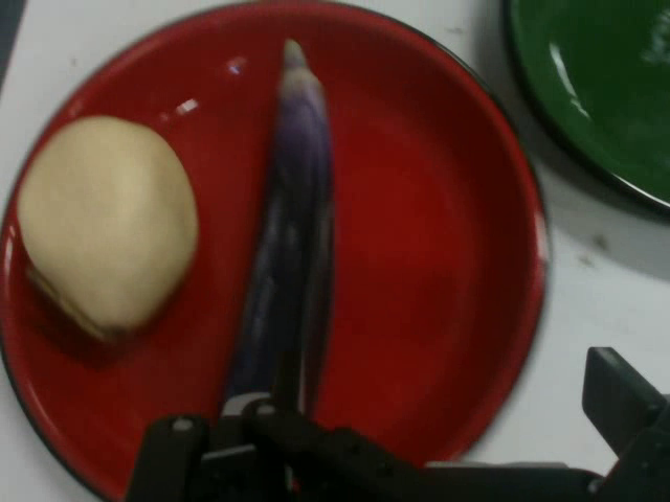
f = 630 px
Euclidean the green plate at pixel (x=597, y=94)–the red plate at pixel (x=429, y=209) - 9.7 cm
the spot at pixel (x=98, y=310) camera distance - 26.8 cm
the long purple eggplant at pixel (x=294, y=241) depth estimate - 27.8 cm
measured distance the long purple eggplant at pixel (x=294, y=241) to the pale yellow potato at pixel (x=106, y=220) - 7.9 cm
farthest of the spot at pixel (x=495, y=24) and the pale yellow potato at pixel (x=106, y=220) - the spot at pixel (x=495, y=24)
